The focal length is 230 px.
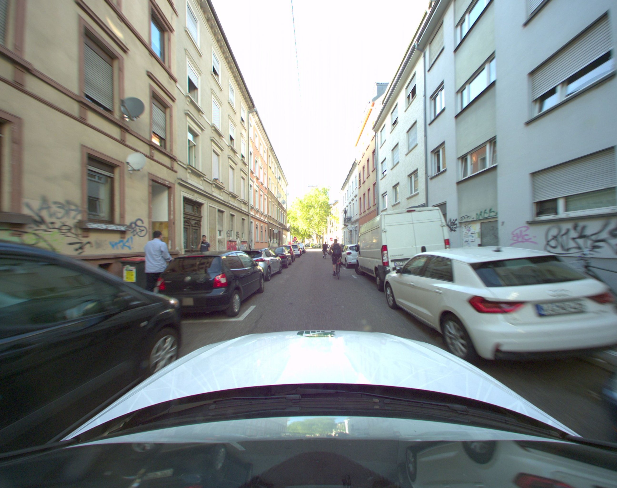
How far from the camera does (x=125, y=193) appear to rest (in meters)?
7.41

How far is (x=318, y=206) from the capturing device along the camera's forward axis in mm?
74695

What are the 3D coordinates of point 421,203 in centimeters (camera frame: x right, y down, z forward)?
(589, -209, 1254)

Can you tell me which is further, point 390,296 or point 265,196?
point 265,196

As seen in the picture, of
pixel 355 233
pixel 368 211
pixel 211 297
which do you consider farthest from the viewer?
pixel 355 233

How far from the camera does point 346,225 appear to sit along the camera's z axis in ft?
124

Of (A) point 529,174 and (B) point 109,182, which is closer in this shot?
(A) point 529,174

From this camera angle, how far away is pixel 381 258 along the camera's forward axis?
22.9 ft

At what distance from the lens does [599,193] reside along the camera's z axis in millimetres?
4884

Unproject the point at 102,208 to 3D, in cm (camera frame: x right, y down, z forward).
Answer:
(-661, -107, 727)

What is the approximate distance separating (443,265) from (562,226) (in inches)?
168

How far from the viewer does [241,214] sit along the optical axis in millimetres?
19154

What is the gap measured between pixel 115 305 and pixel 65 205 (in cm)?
559

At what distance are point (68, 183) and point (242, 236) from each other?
14332 millimetres

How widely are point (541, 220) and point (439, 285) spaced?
482 centimetres

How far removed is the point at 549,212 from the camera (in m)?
5.93

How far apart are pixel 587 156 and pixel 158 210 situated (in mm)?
13423

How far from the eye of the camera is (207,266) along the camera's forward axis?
4.95 metres

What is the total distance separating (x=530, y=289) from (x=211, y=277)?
198 inches

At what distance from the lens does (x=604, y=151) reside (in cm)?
471

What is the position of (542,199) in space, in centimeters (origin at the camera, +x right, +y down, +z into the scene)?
(598, -111, 600)

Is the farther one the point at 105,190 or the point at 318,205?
the point at 318,205

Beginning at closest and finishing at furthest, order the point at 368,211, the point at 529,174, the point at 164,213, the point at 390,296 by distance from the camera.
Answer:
the point at 390,296 → the point at 529,174 → the point at 164,213 → the point at 368,211
